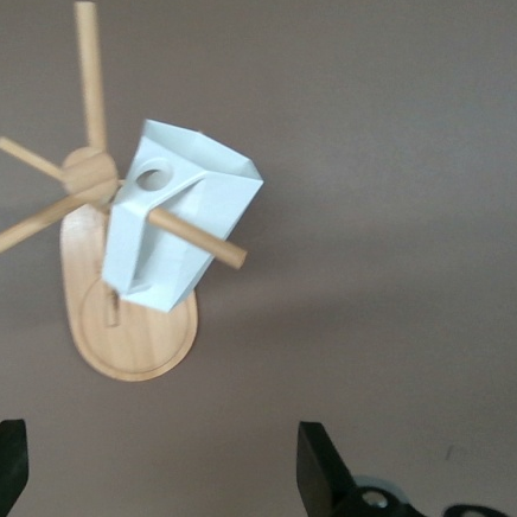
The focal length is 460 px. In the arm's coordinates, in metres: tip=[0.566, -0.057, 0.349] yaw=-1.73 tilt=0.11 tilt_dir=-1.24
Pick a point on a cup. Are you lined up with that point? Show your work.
Cup: pixel (217, 187)
Where the gripper would land: (152, 321)
Error right in the image ≈ 0.035 m
Error up in the image ≈ 0.107 m
Image right, in the arm's axes = (cos(yaw), sin(yaw)) = (cos(-1.73), sin(-1.73)) = (-0.159, -0.987)
Image up, in the arm's axes = (-sin(yaw), cos(yaw)) = (0.987, -0.159)
Move = error right · image right + error up · image up = 0.035 · (-0.159, -0.987) + 0.107 · (0.987, -0.159) = (0.100, -0.052) m
Target = tip + move = (0.566, -0.057) + (0.100, -0.052) = (0.666, -0.109) m
Distance to move = √(0.100² + (-0.052)²) = 0.113 m
Lined up (within 0.02 m)? 0.113 ≥ 0.02, so no
